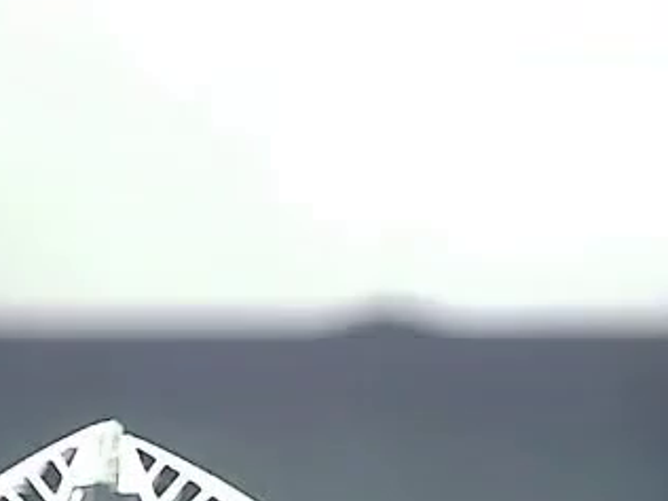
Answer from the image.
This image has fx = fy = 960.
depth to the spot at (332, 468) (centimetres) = 39.7
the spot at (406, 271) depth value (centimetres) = 48.5
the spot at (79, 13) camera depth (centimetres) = 43.3
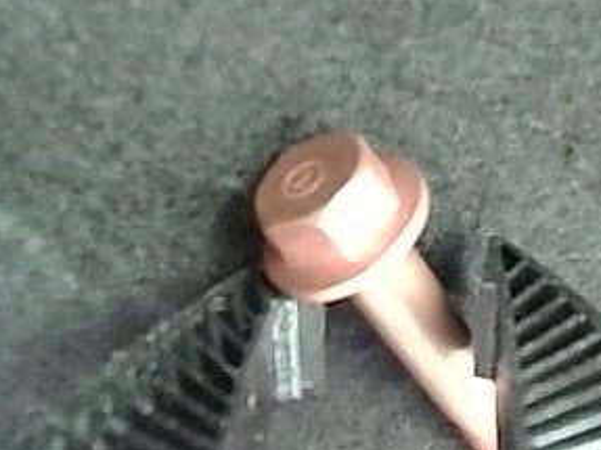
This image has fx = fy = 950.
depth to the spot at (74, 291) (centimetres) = 11.6
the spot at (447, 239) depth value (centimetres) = 12.3
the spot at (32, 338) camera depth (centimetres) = 11.7
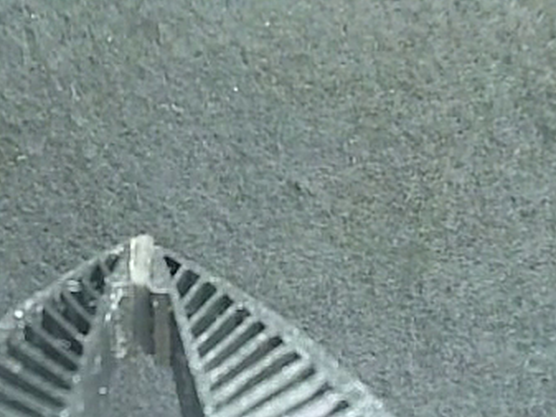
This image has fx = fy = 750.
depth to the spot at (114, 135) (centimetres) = 13.2
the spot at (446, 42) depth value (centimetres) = 14.5
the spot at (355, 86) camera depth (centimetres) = 14.0
